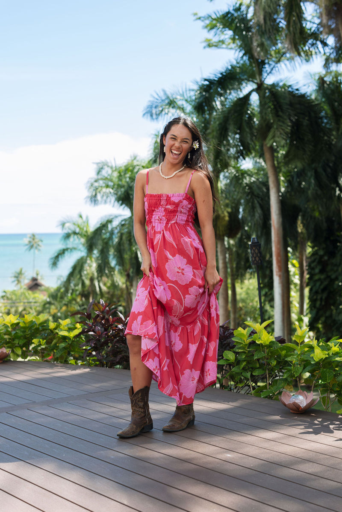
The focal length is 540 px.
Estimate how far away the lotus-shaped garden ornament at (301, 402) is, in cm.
296.1
